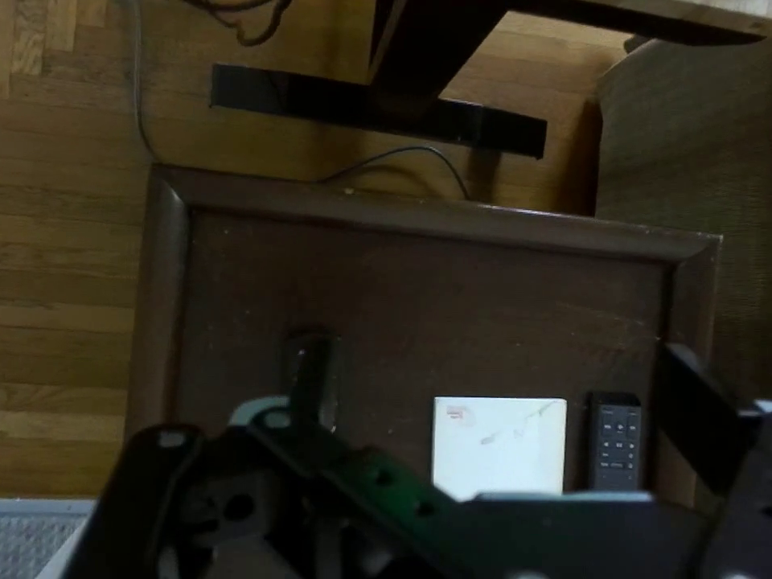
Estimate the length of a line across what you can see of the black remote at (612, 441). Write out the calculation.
Physical span: about 4.7 cm
Endpoints: (589, 441), (640, 442)
Span in the image = sqrt((640 - 589)^2 + (442 - 441)^2) = 51 px
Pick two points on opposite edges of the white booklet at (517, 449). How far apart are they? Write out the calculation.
Physical span: about 12.2 cm
Endpoints: (433, 448), (564, 450)
Span in the image = sqrt((564 - 433)^2 + (450 - 448)^2) = 131 px
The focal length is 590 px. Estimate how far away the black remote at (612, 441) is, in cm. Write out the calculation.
Distance from the camera = focal length * physical span / span in the image = 590 * 4.7 / 51 = 54.4 cm
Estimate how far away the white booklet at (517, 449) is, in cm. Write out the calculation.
Distance from the camera = focal length * physical span / span in the image = 590 * 12.2 / 131 = 54.9 cm
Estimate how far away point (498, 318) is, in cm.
54.0
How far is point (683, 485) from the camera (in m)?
0.548
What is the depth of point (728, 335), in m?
0.763
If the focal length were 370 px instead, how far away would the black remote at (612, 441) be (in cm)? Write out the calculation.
Distance from the camera = focal length * physical span / span in the image = 370 * 4.7 / 51 = 34.1 cm
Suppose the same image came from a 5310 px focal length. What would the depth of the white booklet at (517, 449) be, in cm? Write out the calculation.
Distance from the camera = focal length * physical span / span in the image = 5310 * 12.2 / 131 = 494.5 cm
